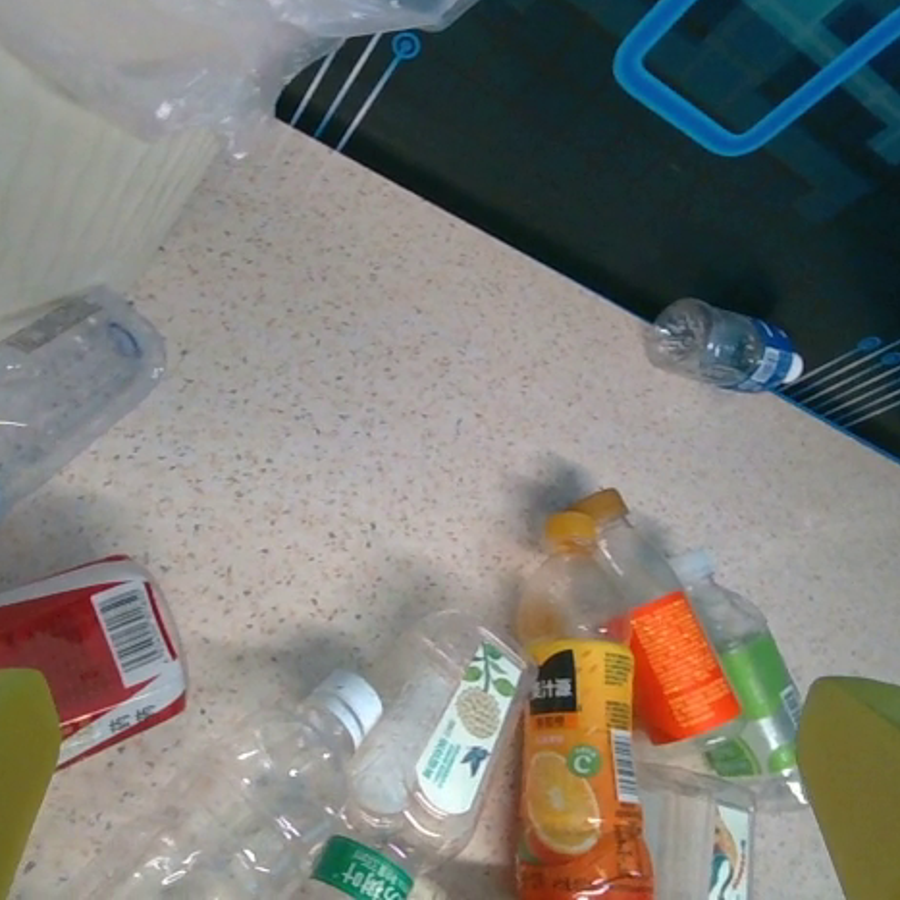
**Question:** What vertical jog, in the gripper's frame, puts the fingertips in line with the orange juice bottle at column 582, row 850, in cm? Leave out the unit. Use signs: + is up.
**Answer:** -24.9

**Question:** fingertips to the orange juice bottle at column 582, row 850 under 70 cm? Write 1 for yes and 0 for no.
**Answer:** 1

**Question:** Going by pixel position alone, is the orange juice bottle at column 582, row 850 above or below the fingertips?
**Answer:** below

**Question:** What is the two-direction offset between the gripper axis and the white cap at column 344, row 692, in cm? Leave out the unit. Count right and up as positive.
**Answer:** (-3.5, -17.3)

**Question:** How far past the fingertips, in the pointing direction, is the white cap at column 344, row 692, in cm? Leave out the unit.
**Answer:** 17.1

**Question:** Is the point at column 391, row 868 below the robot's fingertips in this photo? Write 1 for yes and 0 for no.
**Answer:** 1

